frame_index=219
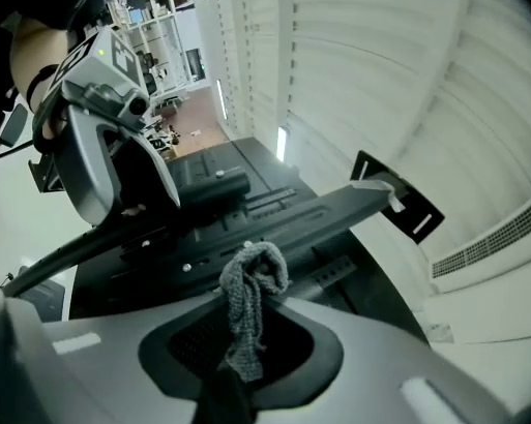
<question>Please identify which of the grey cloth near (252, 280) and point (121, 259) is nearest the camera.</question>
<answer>The grey cloth near (252, 280) is in front.</answer>
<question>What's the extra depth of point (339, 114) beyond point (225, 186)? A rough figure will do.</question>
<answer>1.24 m more distance.</answer>
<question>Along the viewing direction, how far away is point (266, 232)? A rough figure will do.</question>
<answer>Roughly 0.22 m from the viewpoint.</answer>
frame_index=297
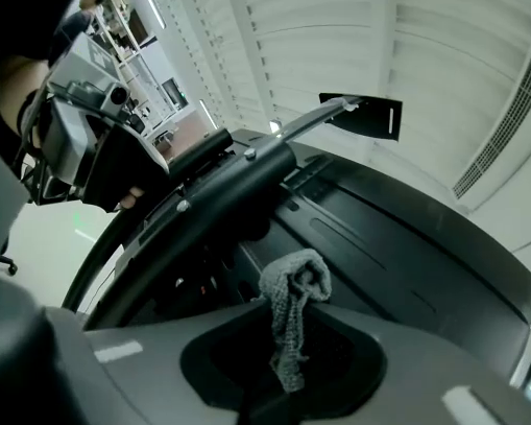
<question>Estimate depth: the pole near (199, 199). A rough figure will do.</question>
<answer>Around 0.16 m.</answer>
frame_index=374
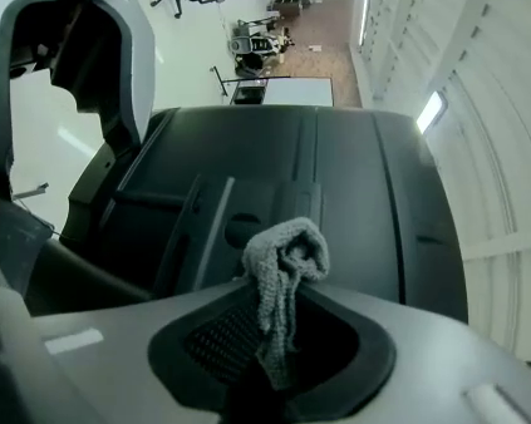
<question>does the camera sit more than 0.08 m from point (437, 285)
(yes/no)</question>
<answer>yes</answer>
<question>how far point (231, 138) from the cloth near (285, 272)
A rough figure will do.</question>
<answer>Roughly 0.29 m.</answer>
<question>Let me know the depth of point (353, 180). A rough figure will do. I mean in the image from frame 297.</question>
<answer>Its depth is about 0.28 m.</answer>
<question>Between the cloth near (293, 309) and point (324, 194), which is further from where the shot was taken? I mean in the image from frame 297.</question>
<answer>Point (324, 194).</answer>
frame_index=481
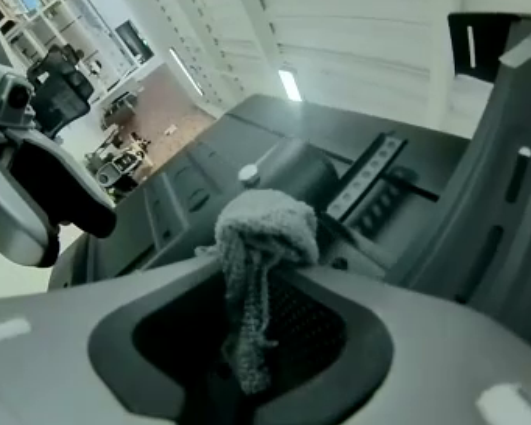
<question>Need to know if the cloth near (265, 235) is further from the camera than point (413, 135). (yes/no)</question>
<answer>no</answer>
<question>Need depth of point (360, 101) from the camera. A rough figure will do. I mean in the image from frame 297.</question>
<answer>Close to 0.29 m.</answer>
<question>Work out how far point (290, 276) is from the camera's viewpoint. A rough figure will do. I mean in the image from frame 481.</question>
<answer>0.10 m or so.</answer>
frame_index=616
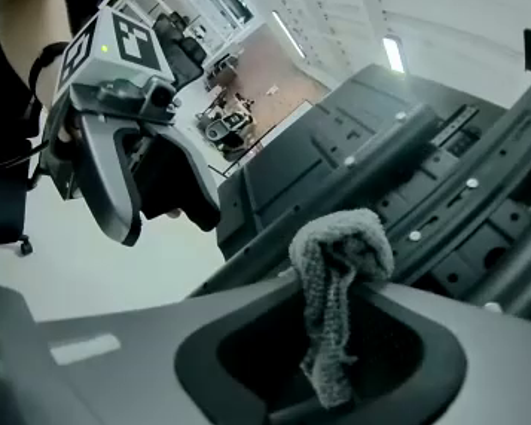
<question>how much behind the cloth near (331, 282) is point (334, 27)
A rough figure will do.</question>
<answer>2.63 m behind.</answer>
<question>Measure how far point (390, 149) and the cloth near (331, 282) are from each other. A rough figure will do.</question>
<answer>0.22 m or so.</answer>
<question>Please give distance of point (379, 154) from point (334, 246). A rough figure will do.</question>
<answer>They're about 0.20 m apart.</answer>
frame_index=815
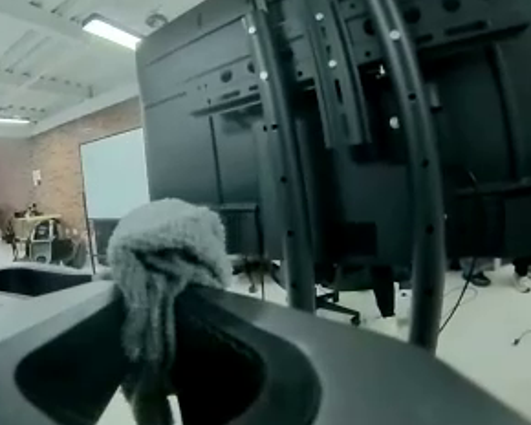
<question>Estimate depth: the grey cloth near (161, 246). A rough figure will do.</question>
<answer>0.09 m.</answer>
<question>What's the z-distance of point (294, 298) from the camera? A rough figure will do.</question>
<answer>0.52 m.</answer>
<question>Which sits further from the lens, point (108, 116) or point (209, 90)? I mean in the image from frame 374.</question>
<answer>Point (209, 90).</answer>
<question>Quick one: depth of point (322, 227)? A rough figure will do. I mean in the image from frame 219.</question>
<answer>0.22 m or so.</answer>
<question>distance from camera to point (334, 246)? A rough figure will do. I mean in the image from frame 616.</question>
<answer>About 0.10 m from the camera.</answer>
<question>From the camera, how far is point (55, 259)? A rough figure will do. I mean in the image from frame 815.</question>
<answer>About 3.26 m from the camera.</answer>
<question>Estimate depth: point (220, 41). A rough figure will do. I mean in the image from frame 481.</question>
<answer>It's roughly 2.86 m from the lens.</answer>
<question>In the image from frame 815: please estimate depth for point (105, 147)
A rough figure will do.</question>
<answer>Its depth is about 2.49 m.</answer>
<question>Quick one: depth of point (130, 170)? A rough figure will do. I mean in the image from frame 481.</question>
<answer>Roughly 3.64 m from the viewpoint.</answer>
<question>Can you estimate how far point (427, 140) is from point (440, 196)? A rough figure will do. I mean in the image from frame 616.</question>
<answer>It's about 0.09 m.</answer>
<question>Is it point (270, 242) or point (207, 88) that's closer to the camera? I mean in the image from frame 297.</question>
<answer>That's point (270, 242).</answer>
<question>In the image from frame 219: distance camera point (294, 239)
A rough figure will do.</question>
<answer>That's 0.21 m.</answer>
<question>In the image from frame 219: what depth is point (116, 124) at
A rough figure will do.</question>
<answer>Estimated at 0.10 m.</answer>
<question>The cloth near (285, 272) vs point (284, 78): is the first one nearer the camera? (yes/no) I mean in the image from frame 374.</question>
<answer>yes</answer>
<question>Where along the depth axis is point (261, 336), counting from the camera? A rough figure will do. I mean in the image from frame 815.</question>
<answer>Around 0.08 m.</answer>
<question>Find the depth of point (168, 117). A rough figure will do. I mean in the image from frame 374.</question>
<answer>I'd say 0.39 m.</answer>
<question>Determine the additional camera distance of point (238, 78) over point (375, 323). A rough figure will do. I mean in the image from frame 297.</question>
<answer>Close to 2.49 m.</answer>
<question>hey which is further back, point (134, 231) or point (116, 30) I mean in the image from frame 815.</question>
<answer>The farther one is point (116, 30).</answer>
